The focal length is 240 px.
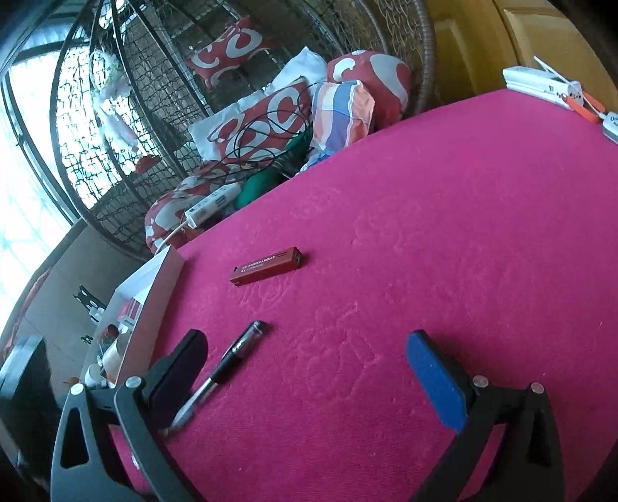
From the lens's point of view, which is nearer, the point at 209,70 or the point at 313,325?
the point at 313,325

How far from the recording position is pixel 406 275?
141mm

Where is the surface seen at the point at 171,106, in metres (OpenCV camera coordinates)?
(-0.530, -0.611, 0.680)

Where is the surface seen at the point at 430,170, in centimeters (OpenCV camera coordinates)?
(11.7, -8.6, 19.1)

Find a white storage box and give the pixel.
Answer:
(150, 286)

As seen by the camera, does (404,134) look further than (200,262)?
No

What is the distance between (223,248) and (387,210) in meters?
0.226

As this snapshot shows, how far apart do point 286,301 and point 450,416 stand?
0.476 feet

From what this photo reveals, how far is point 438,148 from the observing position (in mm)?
205

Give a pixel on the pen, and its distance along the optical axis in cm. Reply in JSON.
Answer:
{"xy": [219, 374], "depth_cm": 16.2}

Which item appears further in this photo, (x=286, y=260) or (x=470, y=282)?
(x=286, y=260)

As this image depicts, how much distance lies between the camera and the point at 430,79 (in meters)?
0.256

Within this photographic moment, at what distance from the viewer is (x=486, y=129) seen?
18.1 centimetres

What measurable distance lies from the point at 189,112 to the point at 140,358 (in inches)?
36.33

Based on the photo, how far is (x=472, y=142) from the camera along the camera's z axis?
0.595 feet

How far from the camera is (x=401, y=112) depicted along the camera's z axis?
0.281 metres

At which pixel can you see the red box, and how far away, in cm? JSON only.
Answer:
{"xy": [267, 266], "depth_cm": 21.1}

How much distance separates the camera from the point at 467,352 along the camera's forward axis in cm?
9.1

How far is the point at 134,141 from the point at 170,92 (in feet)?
1.151

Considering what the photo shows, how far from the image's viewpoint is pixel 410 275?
140mm
